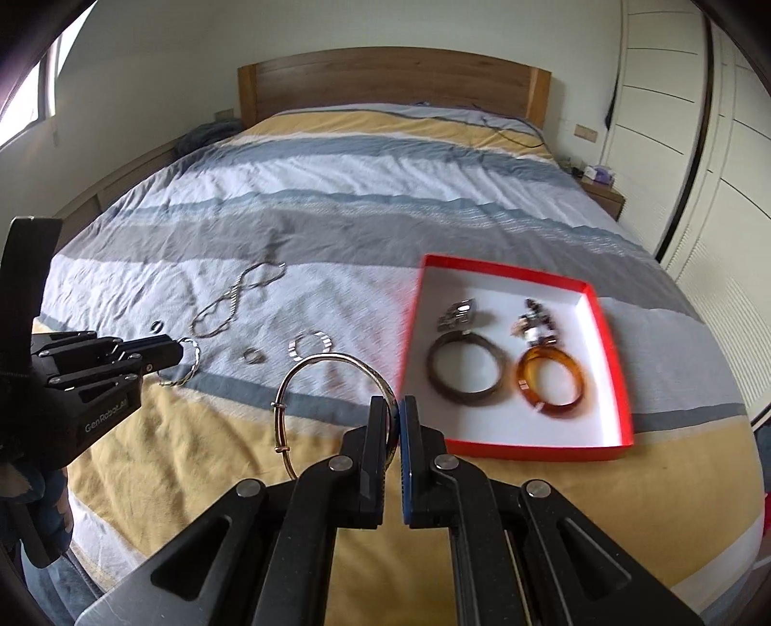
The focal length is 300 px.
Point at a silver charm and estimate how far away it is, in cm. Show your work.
Position in the image: (461, 314)
Edges: (437, 321), (476, 310)
Apparent size = sqrt((476 - 437)^2 + (321 - 310)^2) = 41 px
Actual size ≈ 4.3 cm
Depth = focal length * actual size / apparent size = 300 * 4.3 / 41 = 31.5 cm
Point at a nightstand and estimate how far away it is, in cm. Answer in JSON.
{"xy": [606, 196], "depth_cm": 121.5}
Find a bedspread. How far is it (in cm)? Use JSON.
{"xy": [341, 194], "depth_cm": 54.7}
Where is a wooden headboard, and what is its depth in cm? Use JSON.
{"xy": [346, 74], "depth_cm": 120.2}
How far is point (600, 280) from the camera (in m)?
0.376
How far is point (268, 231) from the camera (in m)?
0.430
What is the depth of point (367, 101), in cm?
131.7
